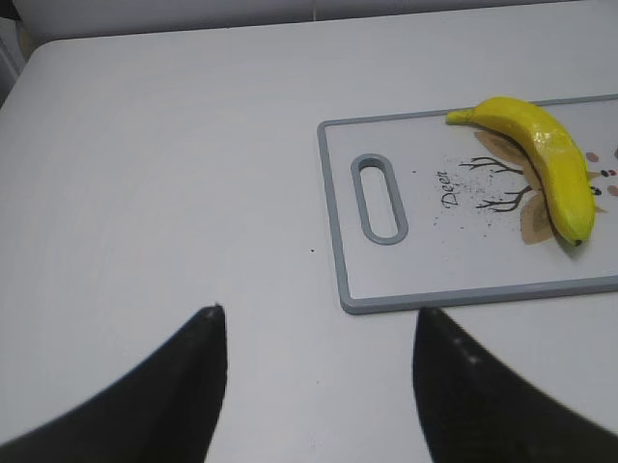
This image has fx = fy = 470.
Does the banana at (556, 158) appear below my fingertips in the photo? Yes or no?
No.
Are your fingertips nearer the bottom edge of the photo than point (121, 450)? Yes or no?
No.
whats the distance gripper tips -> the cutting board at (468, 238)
Looks like 31.6 centimeters.
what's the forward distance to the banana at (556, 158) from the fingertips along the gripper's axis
31.4 centimeters in the pointing direction.
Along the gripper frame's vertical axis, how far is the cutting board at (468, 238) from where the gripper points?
You'd move 8.7 centimeters down.
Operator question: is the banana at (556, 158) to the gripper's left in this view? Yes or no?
no
